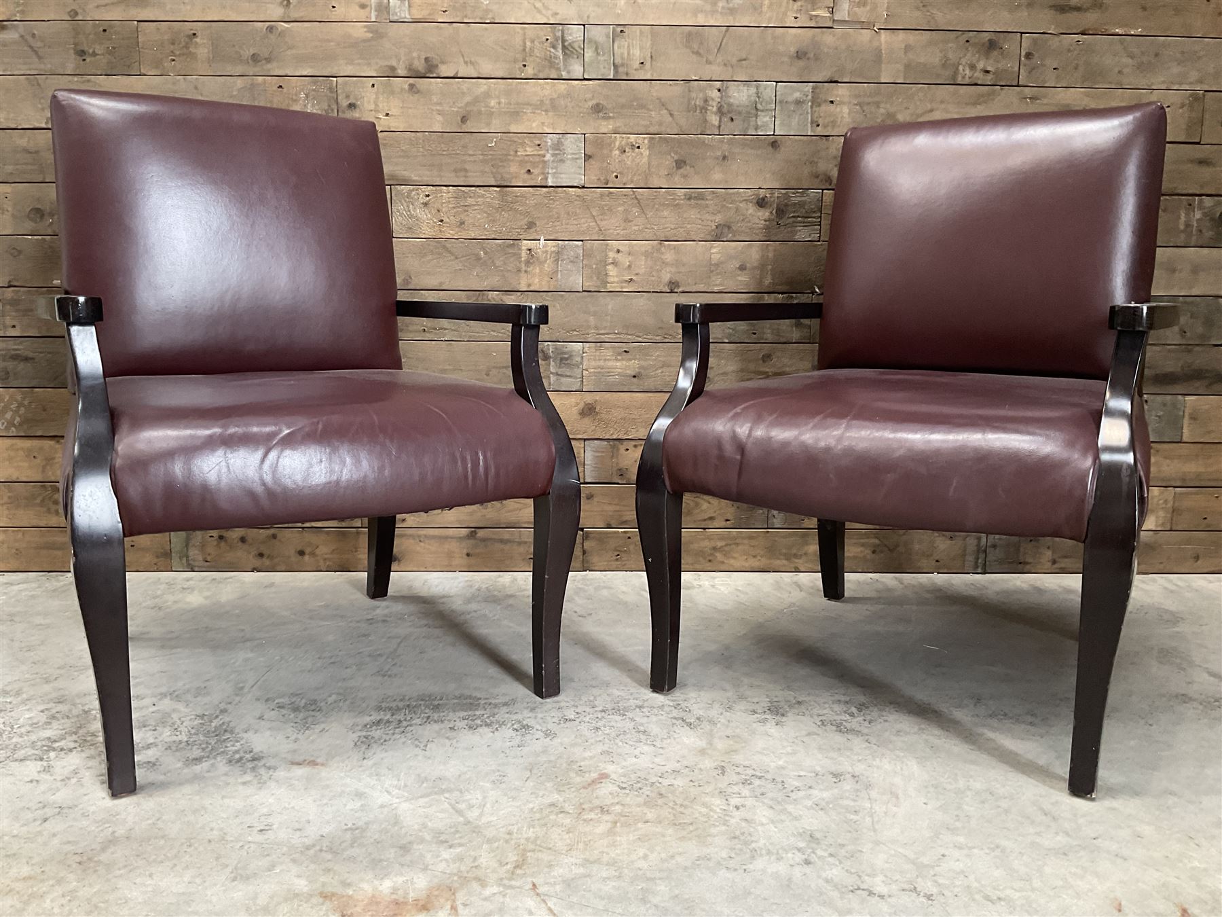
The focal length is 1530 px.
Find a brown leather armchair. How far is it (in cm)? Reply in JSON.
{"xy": [267, 360], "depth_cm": 211.0}
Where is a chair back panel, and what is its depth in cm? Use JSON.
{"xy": [992, 240], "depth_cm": 209.6}
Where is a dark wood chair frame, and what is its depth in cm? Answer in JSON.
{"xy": [109, 531], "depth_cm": 166.8}
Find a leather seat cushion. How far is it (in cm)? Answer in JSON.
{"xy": [901, 450], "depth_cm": 174.6}
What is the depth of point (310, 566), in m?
2.571
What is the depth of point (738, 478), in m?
1.854
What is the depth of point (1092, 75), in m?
2.438
